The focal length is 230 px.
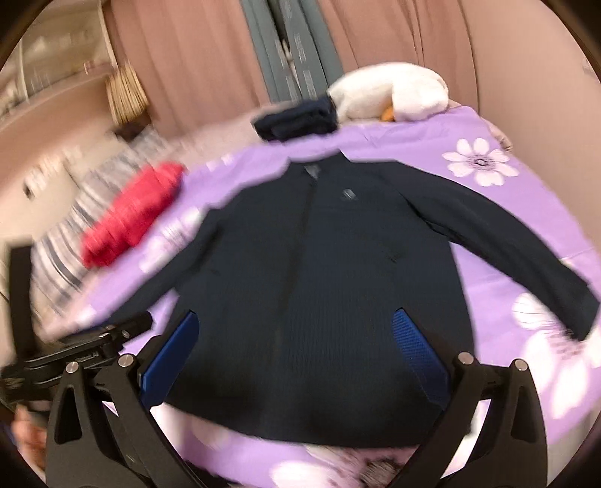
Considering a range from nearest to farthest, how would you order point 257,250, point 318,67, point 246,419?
point 246,419 → point 257,250 → point 318,67

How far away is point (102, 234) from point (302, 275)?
28.26 inches

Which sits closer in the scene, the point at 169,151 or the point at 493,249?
the point at 493,249

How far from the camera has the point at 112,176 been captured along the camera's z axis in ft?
2.899

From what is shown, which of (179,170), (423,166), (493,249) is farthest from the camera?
(179,170)

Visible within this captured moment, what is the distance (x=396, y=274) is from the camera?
1.054 feet

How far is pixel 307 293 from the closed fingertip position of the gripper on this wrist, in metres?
0.219

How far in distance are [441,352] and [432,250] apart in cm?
30.7

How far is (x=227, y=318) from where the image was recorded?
353mm

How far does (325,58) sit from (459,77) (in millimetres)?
851

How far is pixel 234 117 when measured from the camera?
1.362 m

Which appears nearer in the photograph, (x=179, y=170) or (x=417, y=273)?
(x=417, y=273)

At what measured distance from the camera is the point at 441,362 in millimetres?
63

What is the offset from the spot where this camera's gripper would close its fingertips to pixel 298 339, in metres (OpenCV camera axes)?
(0.000, 0.090, 0.160)

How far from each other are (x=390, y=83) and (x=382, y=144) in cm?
24.7

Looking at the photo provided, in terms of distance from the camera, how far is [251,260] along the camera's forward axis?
44.3 cm

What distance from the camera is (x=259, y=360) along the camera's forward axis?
0.925 feet

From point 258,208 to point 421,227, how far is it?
38.4cm

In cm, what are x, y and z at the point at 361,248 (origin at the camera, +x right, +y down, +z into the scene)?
(10.8, 0.7, 38.1)

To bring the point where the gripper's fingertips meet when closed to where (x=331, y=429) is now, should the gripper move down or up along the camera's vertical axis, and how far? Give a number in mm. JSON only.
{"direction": "down", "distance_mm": 166}

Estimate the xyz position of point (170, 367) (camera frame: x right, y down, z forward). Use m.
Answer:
(-0.052, 0.050, 0.074)

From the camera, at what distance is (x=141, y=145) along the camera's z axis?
3.558 feet

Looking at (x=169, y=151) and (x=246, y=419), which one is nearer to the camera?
(x=246, y=419)

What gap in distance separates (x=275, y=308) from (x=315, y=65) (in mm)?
1382

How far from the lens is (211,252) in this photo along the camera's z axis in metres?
0.503

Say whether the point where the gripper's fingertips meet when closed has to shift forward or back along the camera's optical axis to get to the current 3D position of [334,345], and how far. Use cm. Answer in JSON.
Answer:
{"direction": "forward", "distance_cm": 14.1}

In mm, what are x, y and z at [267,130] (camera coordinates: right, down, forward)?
(-112, -428, 788)
